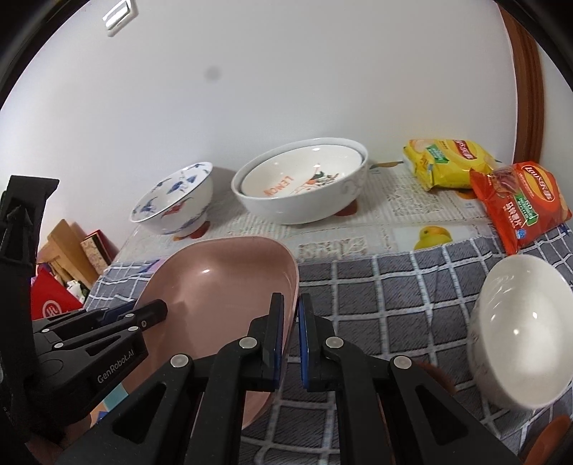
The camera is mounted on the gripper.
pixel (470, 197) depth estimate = 24.5 centimetres.
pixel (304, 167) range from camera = 36.8 centimetres.
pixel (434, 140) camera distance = 27.6 centimetres.
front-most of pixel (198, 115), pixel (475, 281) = Pixel (475, 281).
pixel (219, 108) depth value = 33.7 centimetres.
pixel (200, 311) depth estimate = 17.0 centimetres.
